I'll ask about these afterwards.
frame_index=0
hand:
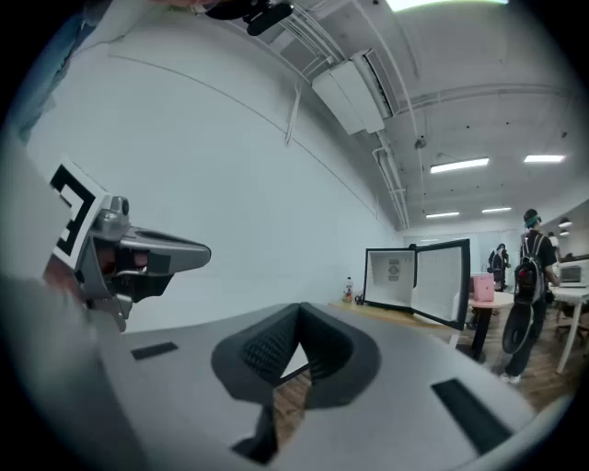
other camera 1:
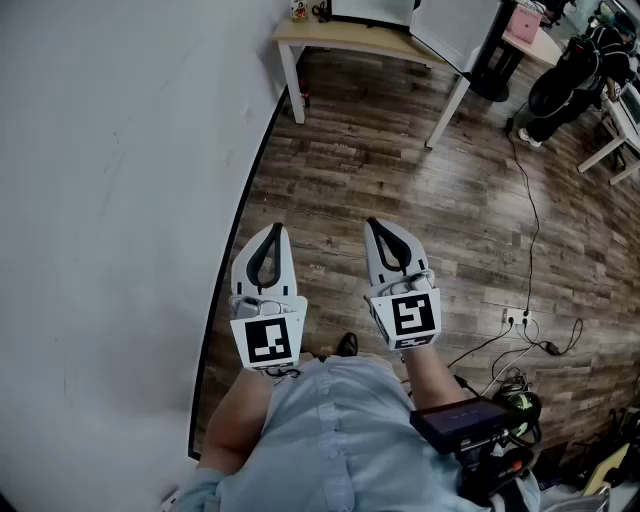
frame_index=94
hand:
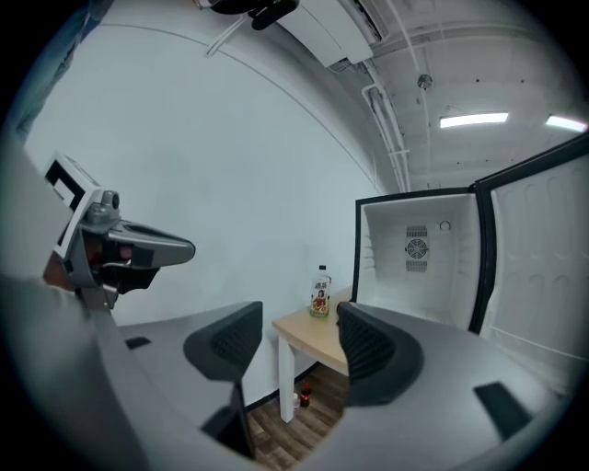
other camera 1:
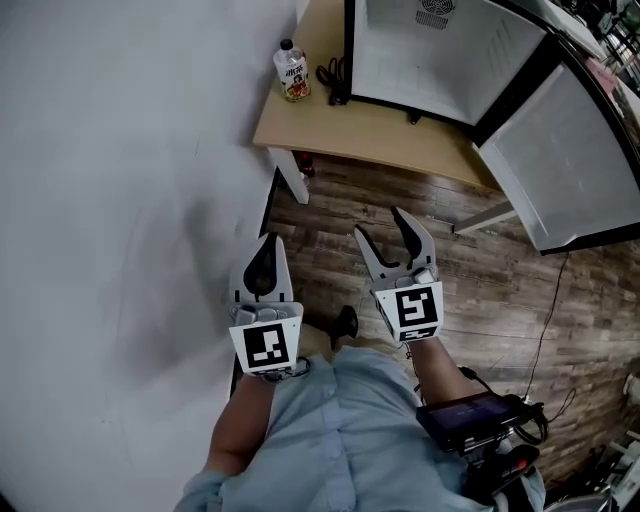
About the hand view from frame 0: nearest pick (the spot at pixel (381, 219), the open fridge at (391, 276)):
open fridge at (391, 276)
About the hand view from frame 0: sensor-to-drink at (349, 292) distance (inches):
45.0
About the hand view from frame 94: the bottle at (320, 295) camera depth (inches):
21.4
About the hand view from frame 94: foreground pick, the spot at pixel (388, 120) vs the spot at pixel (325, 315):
spot at pixel (325, 315)
